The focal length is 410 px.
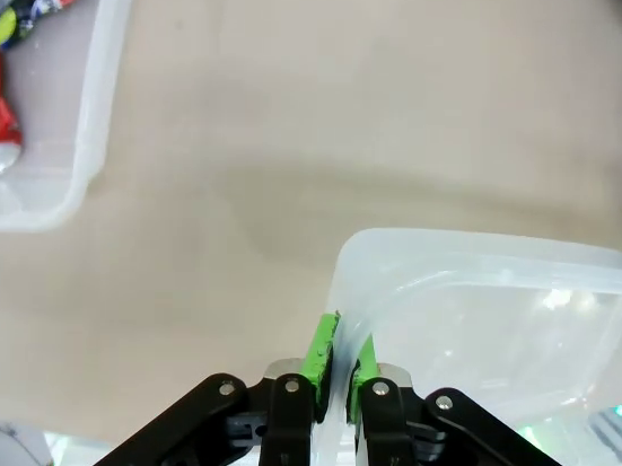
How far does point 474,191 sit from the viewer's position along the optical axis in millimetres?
366

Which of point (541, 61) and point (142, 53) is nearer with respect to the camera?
point (142, 53)

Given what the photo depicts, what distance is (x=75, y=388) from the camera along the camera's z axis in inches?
14.35

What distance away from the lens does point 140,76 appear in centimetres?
30.0

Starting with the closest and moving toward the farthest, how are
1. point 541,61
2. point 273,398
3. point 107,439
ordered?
point 273,398 < point 541,61 < point 107,439

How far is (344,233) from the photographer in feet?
1.177

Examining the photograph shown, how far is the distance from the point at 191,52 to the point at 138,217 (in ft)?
0.476

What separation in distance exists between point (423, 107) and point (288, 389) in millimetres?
300

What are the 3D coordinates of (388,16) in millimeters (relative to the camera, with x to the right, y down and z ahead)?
(66, -187, 314)

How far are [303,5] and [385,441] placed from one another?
1.061 ft

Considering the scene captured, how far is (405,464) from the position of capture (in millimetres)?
76

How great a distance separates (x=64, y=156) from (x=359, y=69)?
263mm

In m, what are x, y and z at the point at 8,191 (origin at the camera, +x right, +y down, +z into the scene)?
(-0.279, -0.040, 0.304)

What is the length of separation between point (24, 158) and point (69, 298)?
13.8cm

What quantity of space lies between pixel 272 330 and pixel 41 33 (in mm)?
349

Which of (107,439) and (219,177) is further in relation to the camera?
(107,439)

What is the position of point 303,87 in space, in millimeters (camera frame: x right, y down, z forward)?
(-7, -119, 322)

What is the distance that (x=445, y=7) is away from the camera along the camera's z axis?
1.041 feet

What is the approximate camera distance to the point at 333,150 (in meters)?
0.339

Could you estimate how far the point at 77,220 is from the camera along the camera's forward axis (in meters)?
0.323

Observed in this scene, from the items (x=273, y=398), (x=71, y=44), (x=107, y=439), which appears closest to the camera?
(x=273, y=398)

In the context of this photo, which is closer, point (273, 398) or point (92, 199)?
point (273, 398)

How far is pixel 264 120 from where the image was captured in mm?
325
